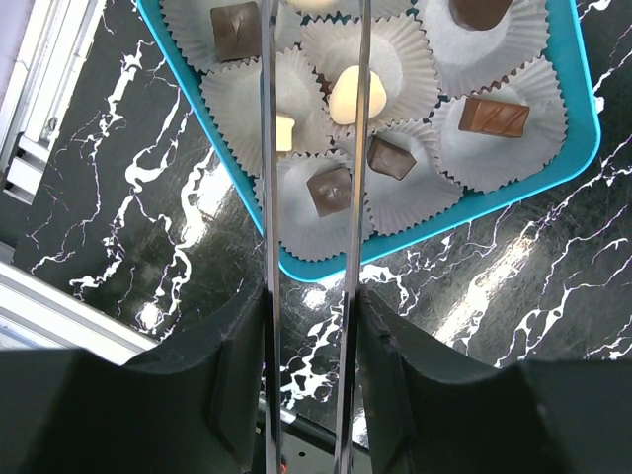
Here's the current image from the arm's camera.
Once the picture is given a quarter turn to the left, is the marbled brown bar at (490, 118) positioned higher or lower than the brown cube at (330, 187)?
Options: higher | lower
higher
To close the gap between the marbled brown bar and the brown cube at (330, 187) by moving only the brown cube at (330, 187), which way should the arm slide it in the image, right or left?
Options: left | right
right
Placing a thin print of this photo face down on a lightbox and looking down through the paper, which side would the paper cup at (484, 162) appear on: left or right?
Options: left | right
left
In a top-bottom mirrored copy of this photo, which side shows the paper cup, left or right?
Options: right | left
right
